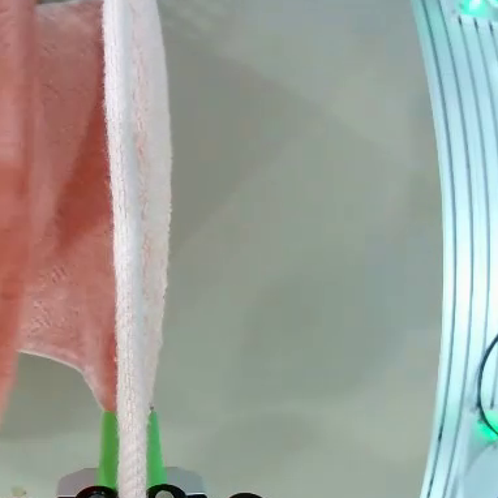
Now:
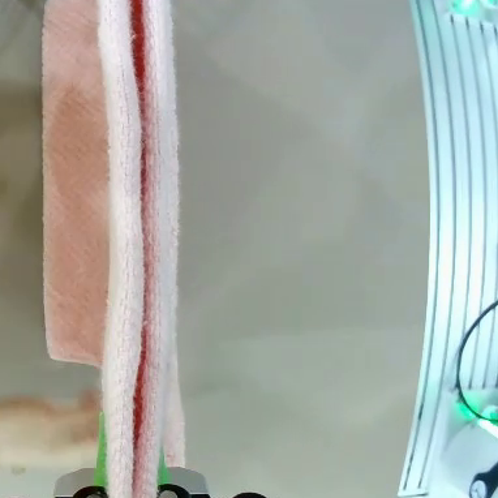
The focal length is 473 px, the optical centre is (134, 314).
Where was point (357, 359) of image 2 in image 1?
[370, 377]
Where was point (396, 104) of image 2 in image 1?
[403, 107]
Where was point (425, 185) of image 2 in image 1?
[437, 191]
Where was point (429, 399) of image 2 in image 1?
[449, 420]
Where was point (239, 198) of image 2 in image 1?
[240, 210]
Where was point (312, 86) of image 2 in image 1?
[313, 91]
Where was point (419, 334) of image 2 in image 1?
[435, 350]
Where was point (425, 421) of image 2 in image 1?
[445, 443]
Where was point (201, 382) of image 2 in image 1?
[204, 403]
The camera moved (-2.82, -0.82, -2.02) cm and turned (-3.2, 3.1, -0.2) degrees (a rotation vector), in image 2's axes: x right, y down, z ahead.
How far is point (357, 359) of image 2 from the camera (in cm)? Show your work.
In image 1: (370, 377)
Lens distortion: too large to triangulate
Estimated depth: about 49.4 cm
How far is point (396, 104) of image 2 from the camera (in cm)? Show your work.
In image 1: (403, 107)
Lens distortion: too large to triangulate
Estimated depth: about 43.0 cm
